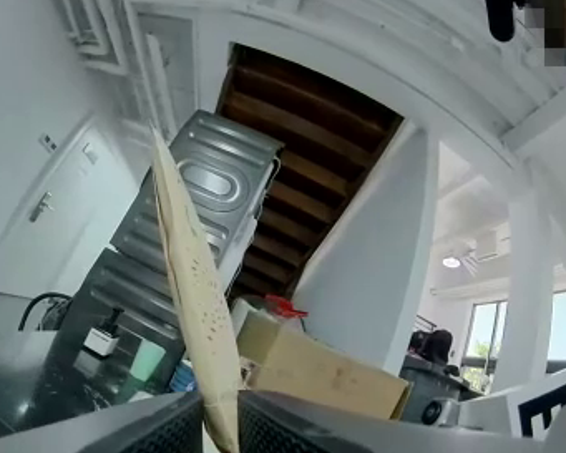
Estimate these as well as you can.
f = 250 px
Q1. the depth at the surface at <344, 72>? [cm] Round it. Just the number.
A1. 146

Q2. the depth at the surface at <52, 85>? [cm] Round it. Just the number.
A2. 139

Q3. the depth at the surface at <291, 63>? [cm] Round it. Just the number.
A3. 175

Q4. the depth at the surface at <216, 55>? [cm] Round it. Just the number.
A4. 157

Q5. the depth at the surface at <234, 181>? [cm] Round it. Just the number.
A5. 110

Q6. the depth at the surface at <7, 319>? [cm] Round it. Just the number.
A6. 112

